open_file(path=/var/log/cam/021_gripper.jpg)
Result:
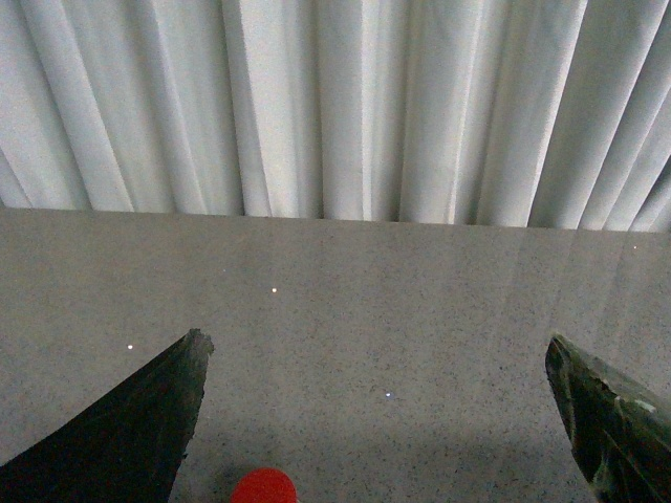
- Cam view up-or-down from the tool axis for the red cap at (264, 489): down
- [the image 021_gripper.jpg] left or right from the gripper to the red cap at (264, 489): left
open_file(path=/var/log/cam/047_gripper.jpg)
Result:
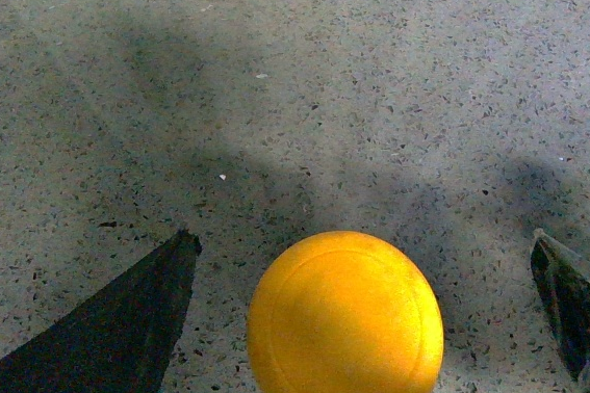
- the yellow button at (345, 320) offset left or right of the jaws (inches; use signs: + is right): -0.2
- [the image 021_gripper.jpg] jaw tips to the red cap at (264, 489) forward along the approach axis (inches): 2.5
